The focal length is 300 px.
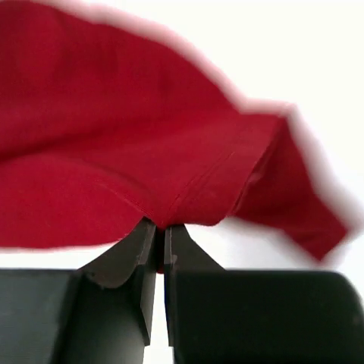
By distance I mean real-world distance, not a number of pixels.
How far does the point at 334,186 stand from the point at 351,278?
3.94 inches

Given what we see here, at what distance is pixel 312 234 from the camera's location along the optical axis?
29.2 cm

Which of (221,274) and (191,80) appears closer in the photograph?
(221,274)

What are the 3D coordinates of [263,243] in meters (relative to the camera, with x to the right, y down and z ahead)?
(0.091, 0.069, 0.333)

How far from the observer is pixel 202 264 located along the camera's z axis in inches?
3.23

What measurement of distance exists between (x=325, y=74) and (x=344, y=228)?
15.1 cm

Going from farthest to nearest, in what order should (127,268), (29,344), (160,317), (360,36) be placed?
(160,317), (360,36), (127,268), (29,344)

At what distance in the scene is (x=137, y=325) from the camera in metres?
0.073

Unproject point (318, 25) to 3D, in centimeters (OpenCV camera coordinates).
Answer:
(12.5, -14.3, 27.3)

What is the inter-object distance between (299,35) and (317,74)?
39 millimetres

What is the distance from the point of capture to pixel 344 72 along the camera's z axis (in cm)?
27.3

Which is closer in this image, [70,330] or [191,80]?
[70,330]

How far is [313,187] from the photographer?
291 mm

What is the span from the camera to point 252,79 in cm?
30.1

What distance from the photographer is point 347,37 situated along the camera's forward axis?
0.267 metres

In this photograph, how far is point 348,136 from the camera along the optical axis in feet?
0.926

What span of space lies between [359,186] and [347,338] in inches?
11.86
